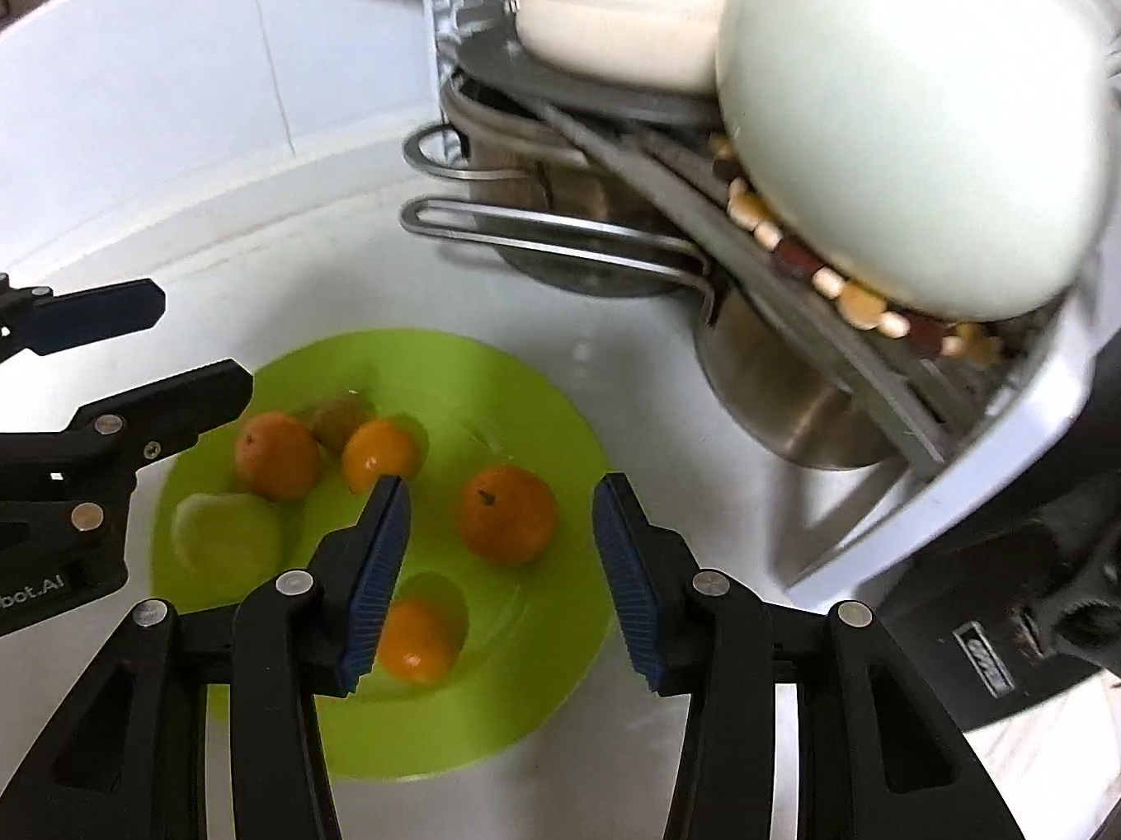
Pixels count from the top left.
How far is the orange at pixel (510, 509) located from the plate at pixel (537, 621) (centimetres)? Answer in JSON.
=> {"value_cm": 4.9}
How wide is the orange at pixel (510, 509) where the fingers would close on it (centimetres)? Answer in JSON.
=> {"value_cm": 3.9}
Looking at this photo, what's the depth of the orange at pixel (510, 509) (centimetres)? Answer in JSON.
=> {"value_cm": 18.7}
